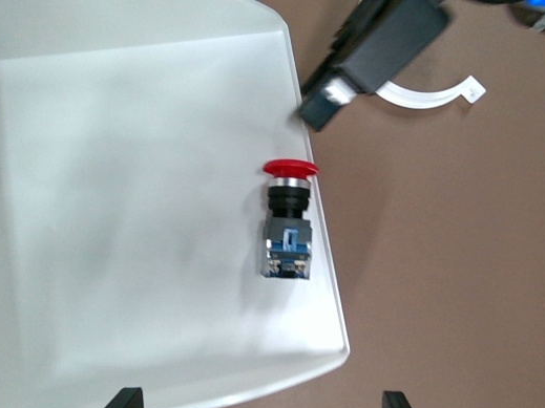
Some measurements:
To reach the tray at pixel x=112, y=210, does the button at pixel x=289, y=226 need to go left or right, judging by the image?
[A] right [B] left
B
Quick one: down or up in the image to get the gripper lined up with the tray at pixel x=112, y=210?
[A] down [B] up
B
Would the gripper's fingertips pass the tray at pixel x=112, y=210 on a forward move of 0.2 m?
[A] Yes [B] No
A
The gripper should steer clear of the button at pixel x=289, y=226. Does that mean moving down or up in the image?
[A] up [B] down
B
